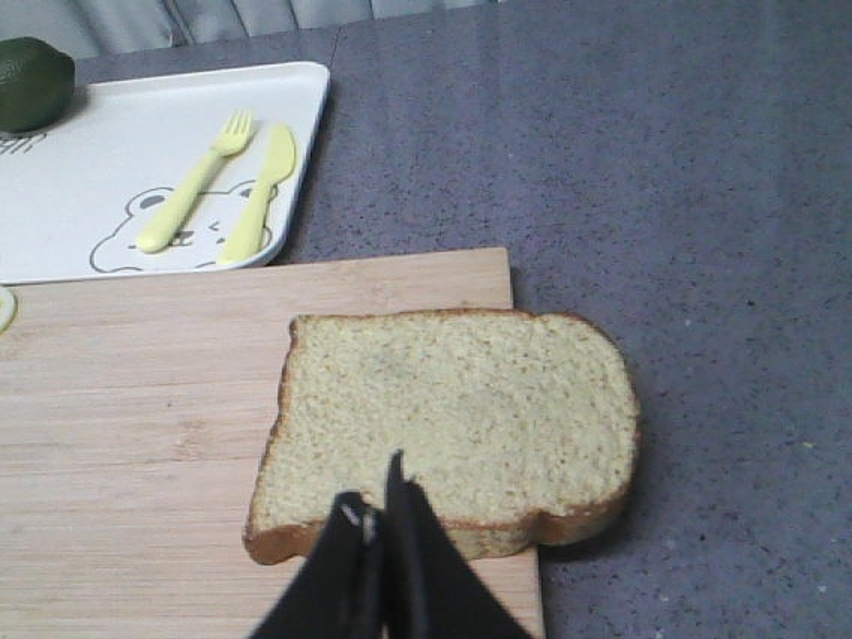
Input: I need to point straight at the cutting board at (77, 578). How much left/right, how much up/down? Answer in a sentence.
Output: Lining up the fingers on the cutting board means moving them 11.4 cm to the left and 11.1 cm down.
Input: Could you estimate how far the bread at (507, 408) is from the camera? Answer in a sentence.
Output: The distance between the lens and the bread is 28.6 cm.
Input: lateral offset of the bread from the gripper fingers? Answer in a sentence.
Output: Compared with the fingertips, the bread sits off to the side by 5.0 cm to the right.
